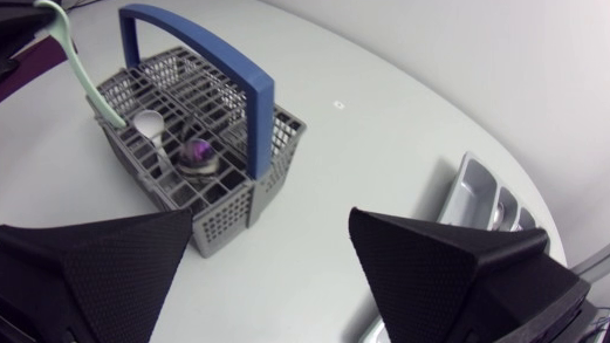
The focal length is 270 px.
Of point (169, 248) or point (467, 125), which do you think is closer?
point (169, 248)

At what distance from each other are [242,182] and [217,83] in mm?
129

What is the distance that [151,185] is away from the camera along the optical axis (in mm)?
188

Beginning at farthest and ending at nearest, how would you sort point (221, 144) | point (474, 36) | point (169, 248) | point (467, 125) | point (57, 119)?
point (467, 125), point (474, 36), point (57, 119), point (221, 144), point (169, 248)

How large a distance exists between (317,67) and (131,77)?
38.8cm

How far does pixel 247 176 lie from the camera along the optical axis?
0.214m

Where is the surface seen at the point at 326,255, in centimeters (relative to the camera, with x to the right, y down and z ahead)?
(2.7, 10.3, 31.5)

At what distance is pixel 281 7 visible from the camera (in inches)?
27.58

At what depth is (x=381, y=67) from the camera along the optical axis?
0.601 m

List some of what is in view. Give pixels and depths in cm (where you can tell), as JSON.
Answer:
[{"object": "white spoon", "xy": [150, 125], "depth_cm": 20.0}, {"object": "pale green utensil", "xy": [70, 54]}]

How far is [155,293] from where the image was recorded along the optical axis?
6.9 centimetres

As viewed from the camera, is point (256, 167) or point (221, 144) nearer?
point (256, 167)

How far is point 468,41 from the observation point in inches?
18.67

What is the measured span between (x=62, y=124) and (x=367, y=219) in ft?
1.646

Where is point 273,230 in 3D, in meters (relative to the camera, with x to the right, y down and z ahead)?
(-0.037, 0.072, 0.319)

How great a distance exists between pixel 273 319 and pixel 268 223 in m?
0.119

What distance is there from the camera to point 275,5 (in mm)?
707

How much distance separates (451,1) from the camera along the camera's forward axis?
1.434 feet
